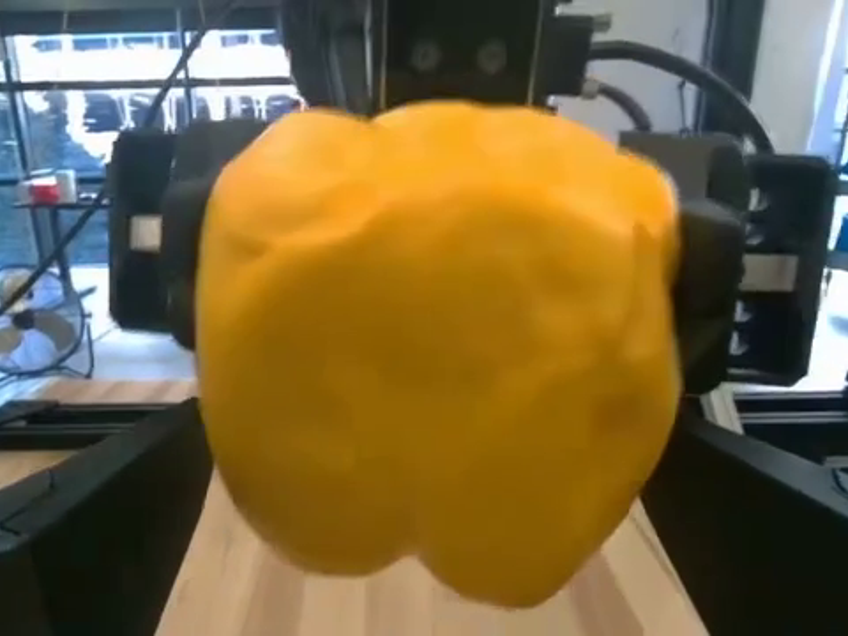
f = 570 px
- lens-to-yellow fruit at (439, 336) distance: 71 mm
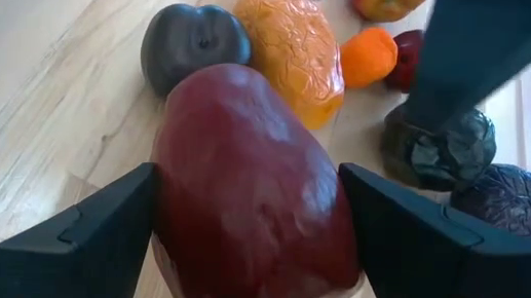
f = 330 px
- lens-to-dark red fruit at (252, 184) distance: 81 mm
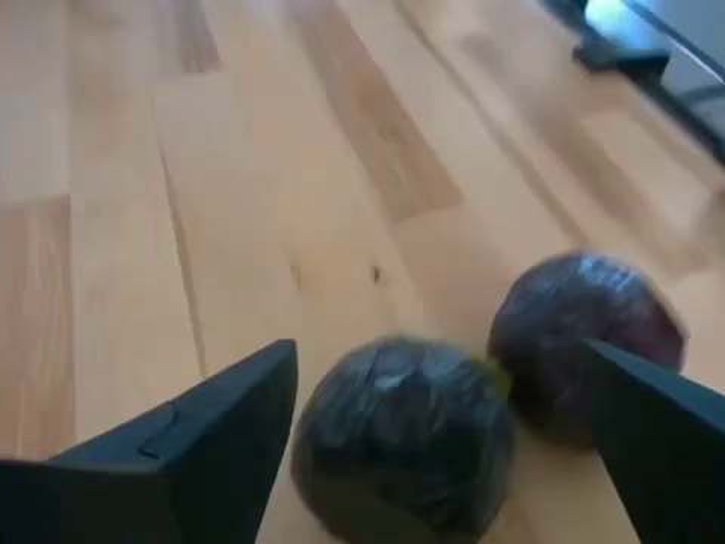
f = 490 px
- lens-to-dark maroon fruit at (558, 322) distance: 146 mm
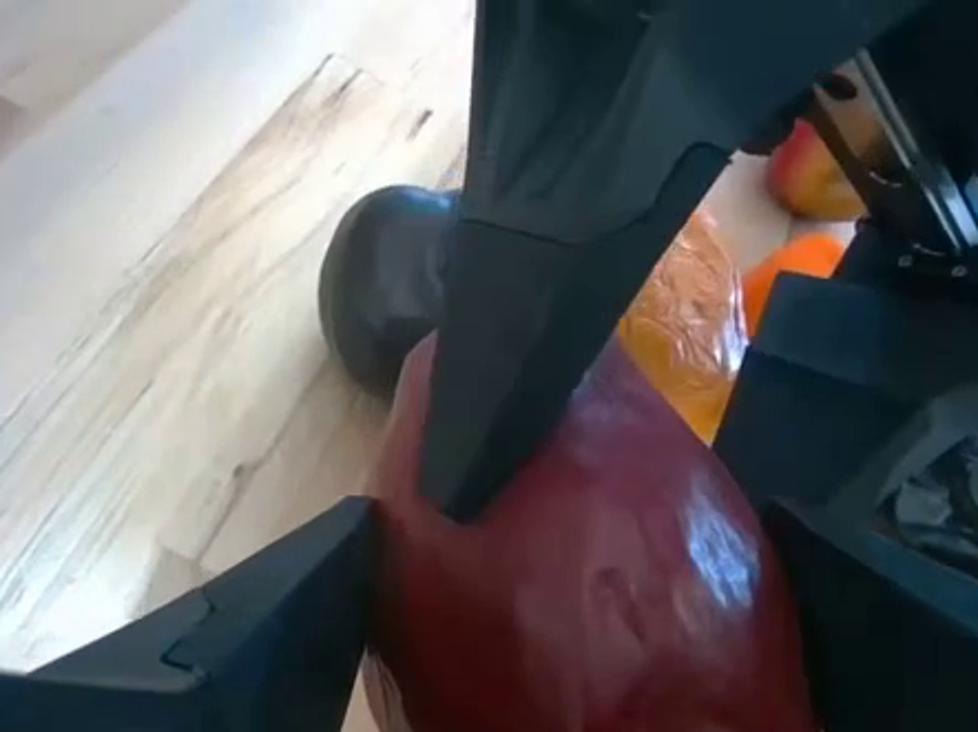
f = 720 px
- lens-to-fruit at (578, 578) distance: 81 mm
